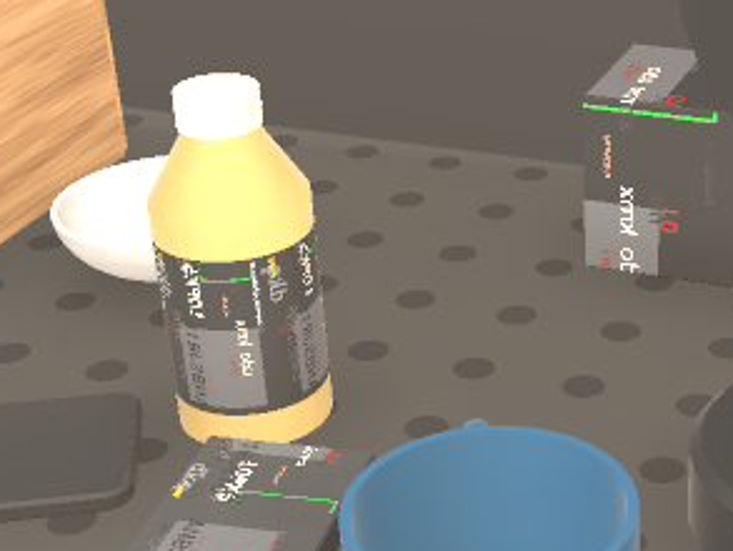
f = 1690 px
What is the distance between the camera and the bottle at (238,271)? In centimetres, please. Tell me briefly.
Answer:
Maybe 60.8 cm.
i need the depth for the spot at (3,166)
In centimetres, please. Tell me briefly.
Answer:
Its depth is about 81.3 cm.
Which of these is closer to the viewer: the spot at (146,68) or the spot at (81,542)? Tell me briefly.
Answer:
The spot at (81,542) is closest.
From the camera's viewpoint, is the spot at (128,301) closer in than the spot at (186,131)? Write 1 for yes and 0 for no.
Answer:
0
Guess how far the spot at (303,216) is from the lens. In centimetres, please. Tell me briefly.
Answer:
I'd say 61.7 cm.
